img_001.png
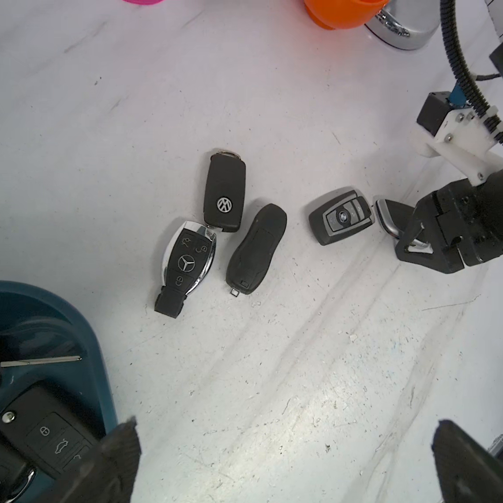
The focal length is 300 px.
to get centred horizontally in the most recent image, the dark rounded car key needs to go left.
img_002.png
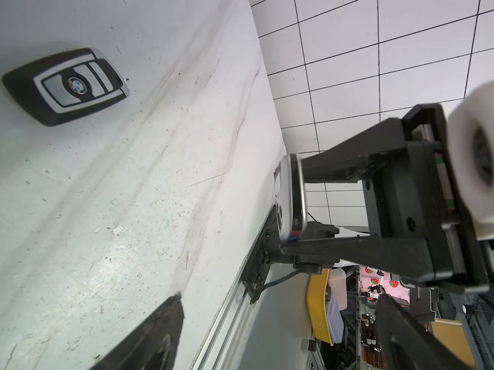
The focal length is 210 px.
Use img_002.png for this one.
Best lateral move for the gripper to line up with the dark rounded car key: left.
